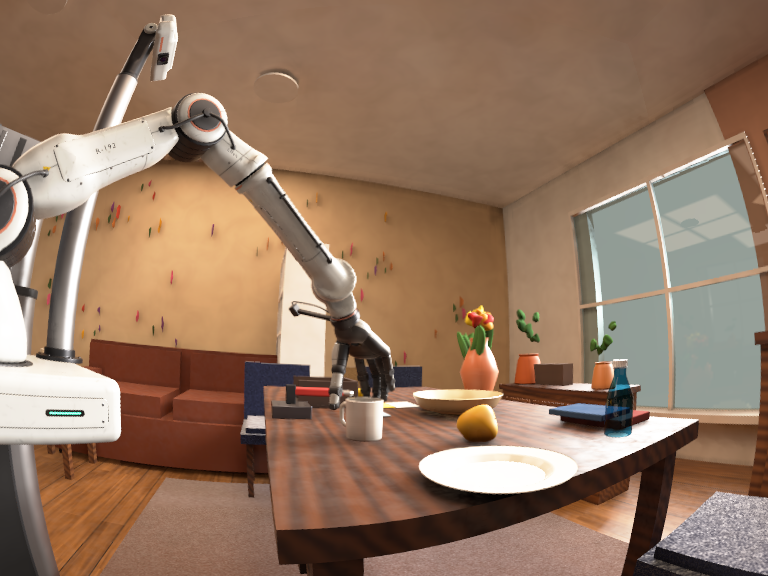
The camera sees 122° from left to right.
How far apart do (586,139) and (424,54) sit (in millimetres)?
1914

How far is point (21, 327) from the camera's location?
0.916 ft

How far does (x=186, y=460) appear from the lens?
2.11 m

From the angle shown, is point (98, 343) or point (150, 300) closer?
point (98, 343)

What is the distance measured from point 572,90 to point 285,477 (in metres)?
3.15

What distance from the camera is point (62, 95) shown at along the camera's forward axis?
200.8 cm

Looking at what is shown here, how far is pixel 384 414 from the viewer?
3.715ft

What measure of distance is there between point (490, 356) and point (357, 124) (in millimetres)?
2481

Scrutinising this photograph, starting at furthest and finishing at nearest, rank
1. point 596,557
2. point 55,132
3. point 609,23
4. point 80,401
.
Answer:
point 55,132, point 609,23, point 596,557, point 80,401

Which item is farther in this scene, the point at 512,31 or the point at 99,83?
the point at 99,83

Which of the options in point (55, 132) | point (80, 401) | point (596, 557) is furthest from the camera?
point (55, 132)

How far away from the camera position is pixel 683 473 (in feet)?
5.66

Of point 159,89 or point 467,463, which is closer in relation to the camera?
point 467,463

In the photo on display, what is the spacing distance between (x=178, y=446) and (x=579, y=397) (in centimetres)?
272.9

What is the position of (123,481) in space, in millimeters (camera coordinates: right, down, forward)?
(-1703, 1265, 1687)

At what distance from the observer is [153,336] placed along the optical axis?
315.0 centimetres

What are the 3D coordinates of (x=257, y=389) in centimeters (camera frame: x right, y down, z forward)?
(-90.5, 72.6, 240.8)

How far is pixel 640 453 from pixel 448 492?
0.42 metres

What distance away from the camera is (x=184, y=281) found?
3.35 metres

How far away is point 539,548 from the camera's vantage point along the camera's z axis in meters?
1.25

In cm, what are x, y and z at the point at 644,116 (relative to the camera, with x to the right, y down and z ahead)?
(238.8, -157.2, 244.2)

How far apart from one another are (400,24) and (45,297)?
14.197 ft

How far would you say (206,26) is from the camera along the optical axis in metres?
1.78
